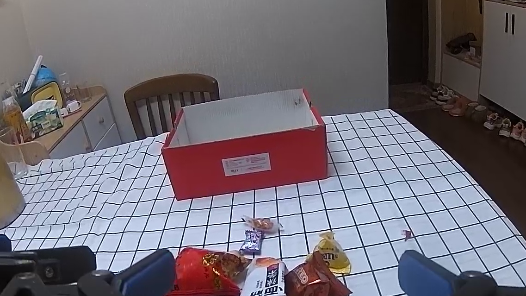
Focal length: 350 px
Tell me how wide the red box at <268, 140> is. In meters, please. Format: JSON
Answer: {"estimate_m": 0.276}
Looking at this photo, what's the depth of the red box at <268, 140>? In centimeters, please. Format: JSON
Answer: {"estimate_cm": 55.6}
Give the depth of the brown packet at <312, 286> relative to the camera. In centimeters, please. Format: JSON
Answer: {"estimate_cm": 33.7}
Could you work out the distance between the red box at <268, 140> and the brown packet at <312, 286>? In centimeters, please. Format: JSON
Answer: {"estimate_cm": 28.2}
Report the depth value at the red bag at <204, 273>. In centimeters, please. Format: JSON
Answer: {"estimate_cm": 36.1}
